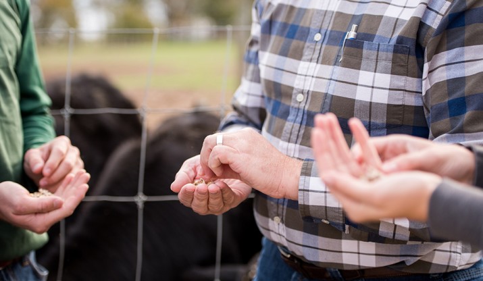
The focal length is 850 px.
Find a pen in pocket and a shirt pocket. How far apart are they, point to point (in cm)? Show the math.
Pen in pocket: pixel (349, 36), depth ≈ 137.5 cm
Shirt pocket: pixel (371, 84), depth ≈ 135.3 cm
Difference across the image ≈ 8.4 cm
Depth difference = 137.5 - 135.3 = 2.2 cm
Distance = √(difference across the image² + depth difference²) = √(8.4² + 2.2²) = 8.7 cm
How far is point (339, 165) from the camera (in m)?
1.06
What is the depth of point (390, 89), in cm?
134.0
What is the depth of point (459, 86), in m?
1.27
